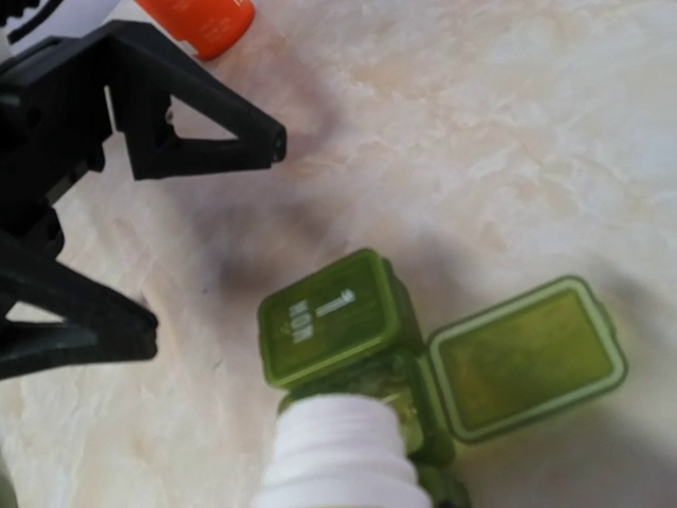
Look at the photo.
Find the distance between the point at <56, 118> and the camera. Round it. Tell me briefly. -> From where the picture was taken, the point at <56, 118> is about 7 inches away.
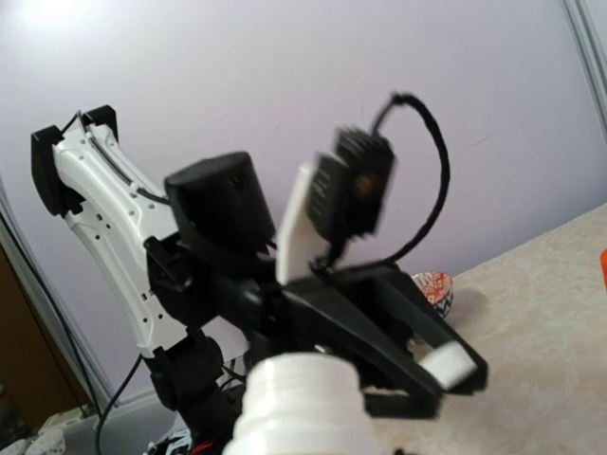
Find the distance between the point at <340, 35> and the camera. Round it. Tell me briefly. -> From where the picture was taken, the point at <340, 35> is about 28 inches away.
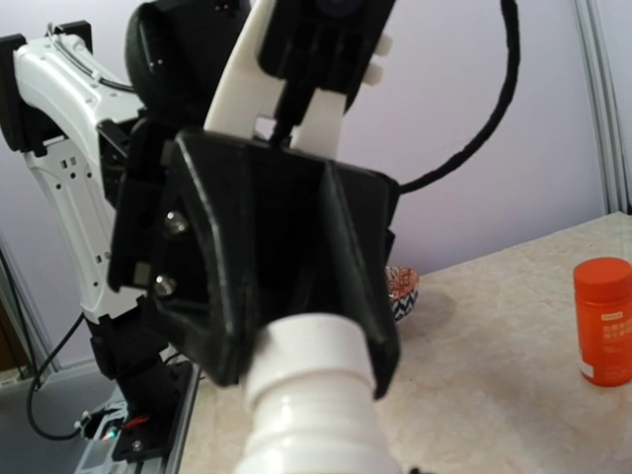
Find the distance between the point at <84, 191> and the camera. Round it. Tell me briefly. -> From where the picture was taken, the point at <84, 191> is about 19 inches away.
